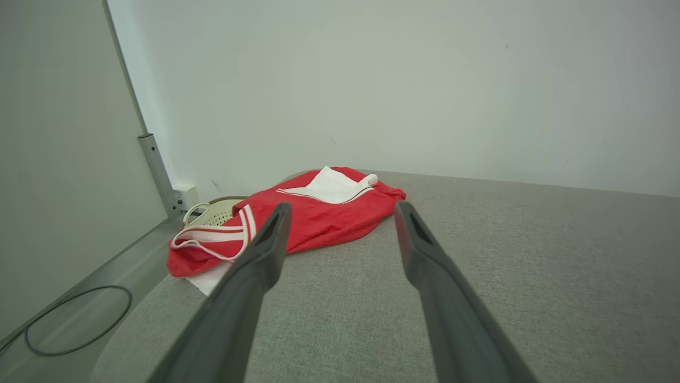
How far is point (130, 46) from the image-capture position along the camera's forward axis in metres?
0.675

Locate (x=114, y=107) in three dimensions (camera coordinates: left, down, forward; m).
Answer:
(0.584, -0.249, 0.653)

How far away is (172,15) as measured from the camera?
0.658m

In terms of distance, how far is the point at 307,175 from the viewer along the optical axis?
0.462 metres

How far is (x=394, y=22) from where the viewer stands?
54.2 cm

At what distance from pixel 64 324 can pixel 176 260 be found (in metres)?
0.649

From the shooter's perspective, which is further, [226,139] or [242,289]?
[226,139]

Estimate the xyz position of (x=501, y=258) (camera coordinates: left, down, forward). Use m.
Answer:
(-0.173, 0.059, 0.268)

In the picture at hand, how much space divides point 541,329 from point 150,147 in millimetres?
940

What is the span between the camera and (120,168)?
0.685 meters

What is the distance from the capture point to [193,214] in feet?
2.988

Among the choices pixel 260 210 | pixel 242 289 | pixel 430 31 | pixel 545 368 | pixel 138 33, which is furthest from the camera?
pixel 138 33

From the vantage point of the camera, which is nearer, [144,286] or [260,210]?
[260,210]

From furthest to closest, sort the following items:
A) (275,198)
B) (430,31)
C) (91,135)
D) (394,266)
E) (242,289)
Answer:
(91,135) → (430,31) → (275,198) → (394,266) → (242,289)

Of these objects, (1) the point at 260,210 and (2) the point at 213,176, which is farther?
(2) the point at 213,176

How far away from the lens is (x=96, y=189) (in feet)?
2.089

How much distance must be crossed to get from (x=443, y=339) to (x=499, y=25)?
0.648m

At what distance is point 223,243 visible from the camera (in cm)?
28.2

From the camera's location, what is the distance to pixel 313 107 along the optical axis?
66.0cm

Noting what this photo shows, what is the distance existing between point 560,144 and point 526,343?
0.542 meters

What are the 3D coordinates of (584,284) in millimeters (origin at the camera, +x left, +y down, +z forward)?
(-233, 78, 233)

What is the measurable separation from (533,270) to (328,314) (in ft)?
0.682

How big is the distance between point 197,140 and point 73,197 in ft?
1.109
